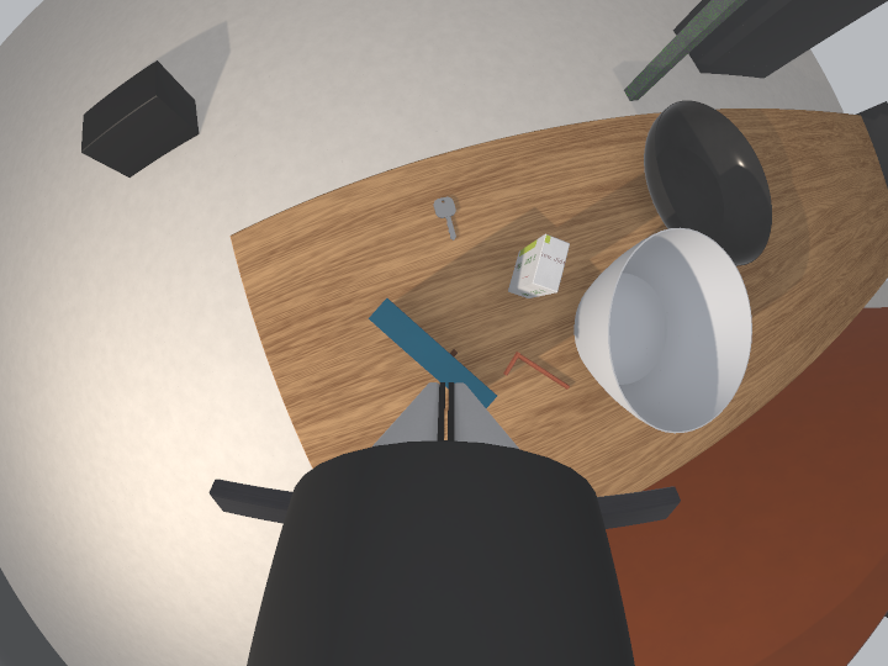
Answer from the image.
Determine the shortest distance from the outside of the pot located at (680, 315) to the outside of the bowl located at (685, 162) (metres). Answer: Approximately 0.036 m
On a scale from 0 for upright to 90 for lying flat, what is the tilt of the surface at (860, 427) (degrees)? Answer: Approximately 0°
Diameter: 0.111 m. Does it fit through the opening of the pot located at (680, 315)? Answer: Yes
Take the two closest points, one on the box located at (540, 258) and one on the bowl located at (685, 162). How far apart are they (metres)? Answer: Approximately 0.167 m
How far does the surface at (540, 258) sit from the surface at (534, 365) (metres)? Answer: Approximately 0.147 m
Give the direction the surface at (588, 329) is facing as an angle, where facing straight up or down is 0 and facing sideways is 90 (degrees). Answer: Approximately 78°
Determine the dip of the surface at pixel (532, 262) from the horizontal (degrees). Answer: Approximately 90°
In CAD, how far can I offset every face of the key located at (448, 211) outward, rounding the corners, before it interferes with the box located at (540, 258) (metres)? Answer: Approximately 0.078 m
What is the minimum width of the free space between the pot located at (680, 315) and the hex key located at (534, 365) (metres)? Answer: Approximately 0.031 m
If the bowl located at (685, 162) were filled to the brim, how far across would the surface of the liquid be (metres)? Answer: Approximately 0.246 m
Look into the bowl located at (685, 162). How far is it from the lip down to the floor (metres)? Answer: Approximately 0.073 m
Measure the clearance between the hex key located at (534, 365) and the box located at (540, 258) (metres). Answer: Approximately 0.065 m
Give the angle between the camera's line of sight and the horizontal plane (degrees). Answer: Approximately 85°
